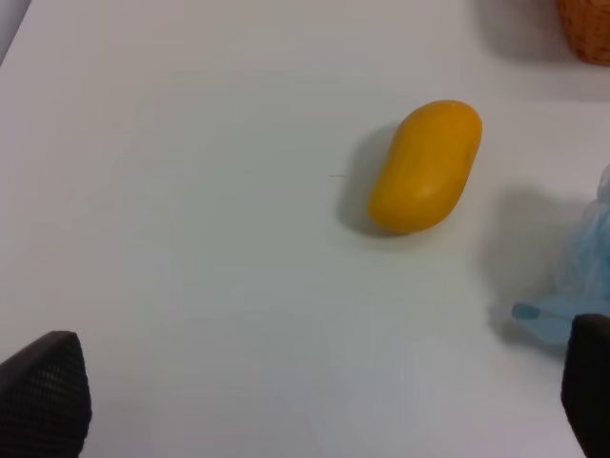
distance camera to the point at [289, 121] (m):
0.41
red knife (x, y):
Red knife not found.
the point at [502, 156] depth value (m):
0.37
